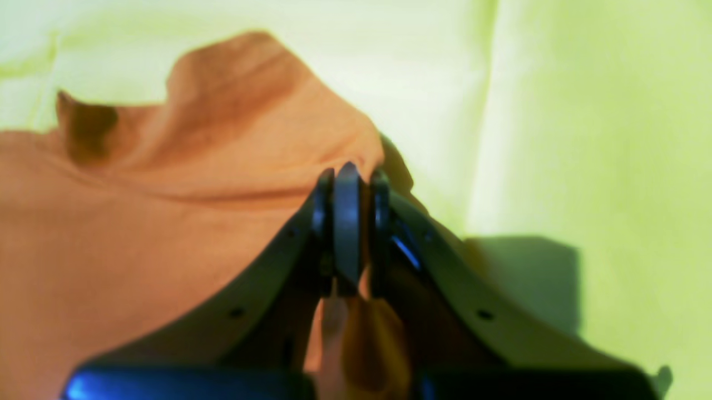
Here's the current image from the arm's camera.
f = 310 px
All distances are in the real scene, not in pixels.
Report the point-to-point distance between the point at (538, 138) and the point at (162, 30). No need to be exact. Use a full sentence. The Euclidean distance from the point at (538, 138) to the point at (162, 30) measures 22 cm.
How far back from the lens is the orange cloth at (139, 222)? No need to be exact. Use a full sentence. The camera is separated from the orange cloth at (139, 222) by 15 cm.
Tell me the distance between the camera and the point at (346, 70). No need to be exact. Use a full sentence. The image puts the point at (346, 70) at a depth of 16 cm.
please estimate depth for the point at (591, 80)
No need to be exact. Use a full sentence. From where the picture was taken, the point at (591, 80) is about 14 cm away.
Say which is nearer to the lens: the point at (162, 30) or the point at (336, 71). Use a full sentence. Of the two, the point at (162, 30) and the point at (336, 71), the one nearest the camera is the point at (336, 71).
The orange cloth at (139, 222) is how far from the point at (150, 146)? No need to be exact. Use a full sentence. Between the point at (150, 146) and the orange cloth at (139, 222), the distance is 4 cm.
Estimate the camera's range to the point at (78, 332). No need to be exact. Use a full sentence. The point at (78, 332) lies at roughly 14 cm from the camera.
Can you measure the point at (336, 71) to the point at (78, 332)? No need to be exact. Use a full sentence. distance from the point at (336, 71) to the point at (78, 332) is roughly 18 cm
